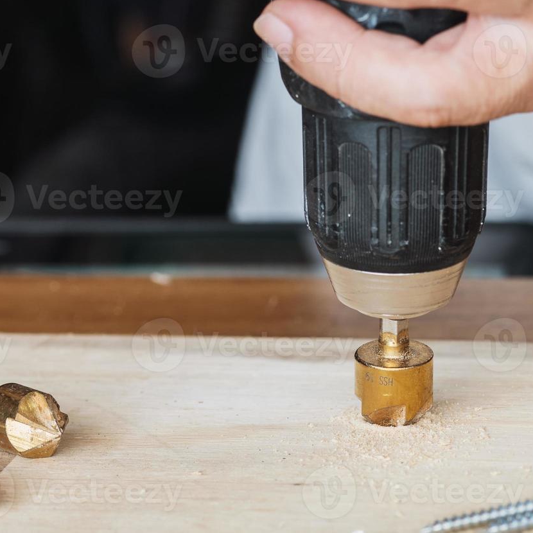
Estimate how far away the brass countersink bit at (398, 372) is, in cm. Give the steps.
Edge pixels: (394, 320), (394, 426)
Actual span ≈ 2.6 cm
Span in pixels = 426 - 320 = 106 px
Focal length ≈ 2260 px
Distance from the camera = focal length × actual span / span in pixels = 2260 × 2.6 / 106 = 55.4 cm
